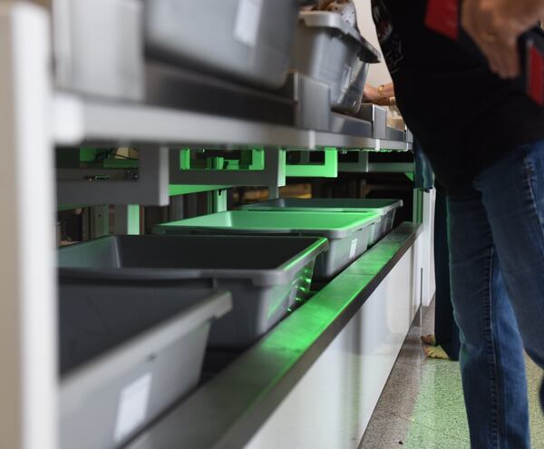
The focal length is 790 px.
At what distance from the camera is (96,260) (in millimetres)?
1655

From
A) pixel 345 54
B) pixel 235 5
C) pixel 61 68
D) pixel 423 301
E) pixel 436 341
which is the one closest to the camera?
pixel 61 68

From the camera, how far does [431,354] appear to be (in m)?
3.13

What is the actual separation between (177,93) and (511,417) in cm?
123

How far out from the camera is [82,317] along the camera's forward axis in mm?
1166

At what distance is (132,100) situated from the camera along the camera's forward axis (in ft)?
2.04

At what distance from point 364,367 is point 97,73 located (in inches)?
60.1

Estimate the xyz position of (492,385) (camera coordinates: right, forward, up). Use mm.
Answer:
(470, 1672, -341)

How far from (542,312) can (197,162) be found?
2.37 meters

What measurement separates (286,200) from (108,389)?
257 cm

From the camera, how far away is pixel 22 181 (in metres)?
0.53

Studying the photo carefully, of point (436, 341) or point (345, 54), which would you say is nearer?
point (345, 54)

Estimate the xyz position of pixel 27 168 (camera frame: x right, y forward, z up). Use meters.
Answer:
(-0.16, 0.53, 0.04)

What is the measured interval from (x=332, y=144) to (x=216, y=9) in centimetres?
69

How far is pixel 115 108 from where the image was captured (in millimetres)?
601

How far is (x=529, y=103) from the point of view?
1.30m

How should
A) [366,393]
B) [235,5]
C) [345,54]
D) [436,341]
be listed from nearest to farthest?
[235,5]
[345,54]
[366,393]
[436,341]

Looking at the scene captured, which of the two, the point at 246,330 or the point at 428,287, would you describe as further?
the point at 428,287

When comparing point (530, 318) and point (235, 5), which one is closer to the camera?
point (235, 5)

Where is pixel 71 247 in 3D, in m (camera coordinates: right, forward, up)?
(-0.39, 1.51, -0.04)

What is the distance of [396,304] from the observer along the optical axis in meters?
2.63

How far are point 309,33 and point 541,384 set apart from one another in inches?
30.1

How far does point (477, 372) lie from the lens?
169 cm
